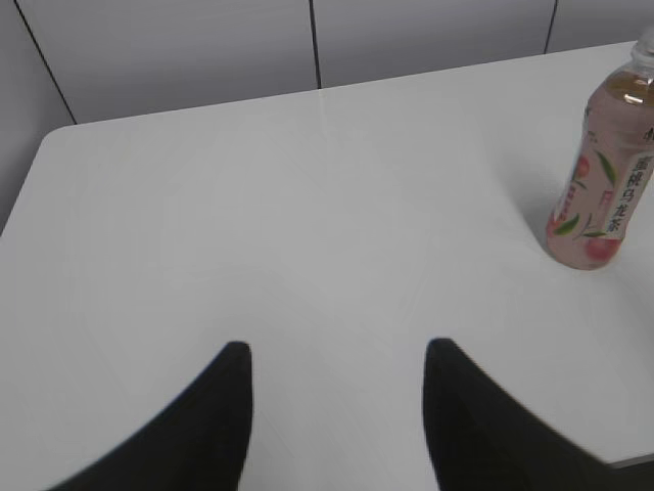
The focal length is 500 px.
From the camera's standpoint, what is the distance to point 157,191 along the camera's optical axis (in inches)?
23.26

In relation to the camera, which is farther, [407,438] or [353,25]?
[353,25]

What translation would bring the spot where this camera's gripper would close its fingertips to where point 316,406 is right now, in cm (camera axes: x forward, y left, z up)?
(26.5, 1.1, -10.0)

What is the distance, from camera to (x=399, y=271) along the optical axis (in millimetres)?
477

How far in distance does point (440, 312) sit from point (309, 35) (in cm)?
51.5

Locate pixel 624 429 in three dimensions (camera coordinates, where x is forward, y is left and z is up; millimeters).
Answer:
(358, -210, -142)

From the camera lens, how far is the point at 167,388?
405 mm

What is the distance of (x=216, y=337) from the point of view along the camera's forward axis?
0.438 meters

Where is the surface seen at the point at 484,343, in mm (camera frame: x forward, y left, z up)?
(415, -130, -94)

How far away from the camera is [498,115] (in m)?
0.660

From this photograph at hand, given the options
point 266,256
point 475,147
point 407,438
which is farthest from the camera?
point 475,147

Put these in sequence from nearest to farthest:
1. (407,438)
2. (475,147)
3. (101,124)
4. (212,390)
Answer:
(212,390)
(407,438)
(475,147)
(101,124)

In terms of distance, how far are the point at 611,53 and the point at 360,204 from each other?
501 millimetres

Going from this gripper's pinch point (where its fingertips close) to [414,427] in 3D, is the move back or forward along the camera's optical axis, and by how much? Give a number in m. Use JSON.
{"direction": "forward", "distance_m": 0.249}

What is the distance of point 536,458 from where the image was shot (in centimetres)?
7.3

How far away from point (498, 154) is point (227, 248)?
1.095 feet

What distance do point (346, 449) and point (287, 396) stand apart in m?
0.061

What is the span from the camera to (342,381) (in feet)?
1.309

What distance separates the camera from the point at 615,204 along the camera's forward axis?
16.38 inches

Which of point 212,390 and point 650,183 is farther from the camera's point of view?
point 650,183

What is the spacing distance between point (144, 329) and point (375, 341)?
20.4 centimetres

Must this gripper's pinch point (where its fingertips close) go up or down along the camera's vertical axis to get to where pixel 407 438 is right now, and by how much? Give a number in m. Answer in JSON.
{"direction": "down", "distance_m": 0.115}

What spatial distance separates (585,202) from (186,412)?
420 millimetres

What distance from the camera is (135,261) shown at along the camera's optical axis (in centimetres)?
51.1

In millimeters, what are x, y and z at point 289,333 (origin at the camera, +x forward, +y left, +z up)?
(434, 32, -91)

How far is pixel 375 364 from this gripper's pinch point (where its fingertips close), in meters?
0.300

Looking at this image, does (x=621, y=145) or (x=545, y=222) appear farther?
(x=545, y=222)
